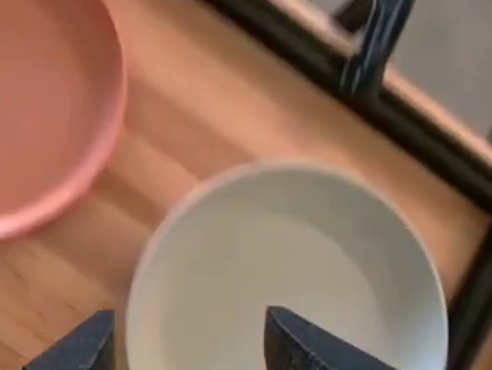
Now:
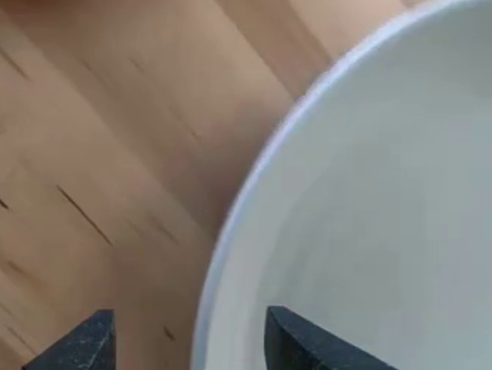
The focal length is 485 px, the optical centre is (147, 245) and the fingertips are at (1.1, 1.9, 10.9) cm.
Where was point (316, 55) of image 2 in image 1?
[159, 210]
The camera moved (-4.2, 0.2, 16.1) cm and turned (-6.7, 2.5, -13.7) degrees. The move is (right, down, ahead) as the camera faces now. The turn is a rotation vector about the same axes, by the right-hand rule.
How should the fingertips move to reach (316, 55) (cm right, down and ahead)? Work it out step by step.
Same point in image 1: (159, 210)
Lens distortion: small
Corrected for the turn = (159, 210) rotated by (6.7, -2.5, 13.7) degrees = (153, 154)
Disparity in x = 153 - 316 = -163 px
Pixels from centre = 153 - 147 = 6 px
Depth = (focal length * move right - pixels from centre * move ahead) / disparity = (485 * (-4.2) - 6 * 16.1) / (-163) = (-2037 - 96.6) / (-163) = -2133.6 / (-163) = 13.1 cm
Right of the camera = (x - centre x) * depth / focal length = (316 - 147) * 13.1 / 485 = 4.6 cm
Down from the camera = (y - centre y) * depth / focal length = (55 - 245) * 13.1 / 485 = -5.1 cm
Offset = (right, down, depth) - fingertips = (4.6, -5.1, 13.1) - (1.1, 1.9, 10.9) = (3.5, -7.0, 2.2) cm
Between the fingers? no
